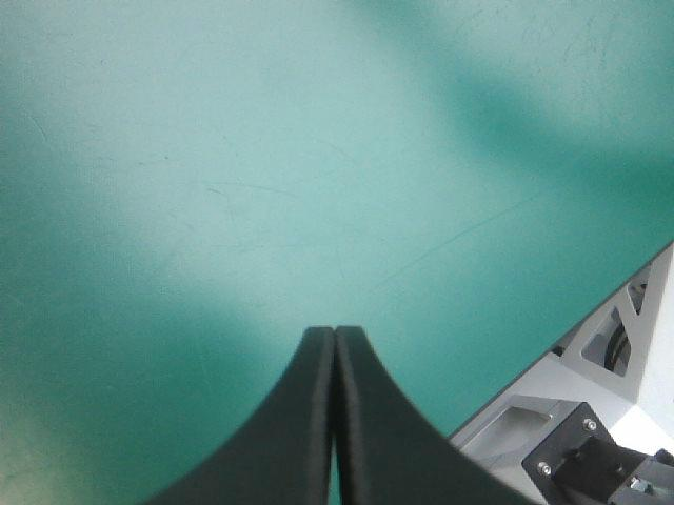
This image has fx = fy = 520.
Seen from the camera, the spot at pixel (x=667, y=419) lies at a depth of 19.6 inches.
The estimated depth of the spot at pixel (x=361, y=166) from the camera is 12.7 inches.
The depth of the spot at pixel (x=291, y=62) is 12.7 inches.
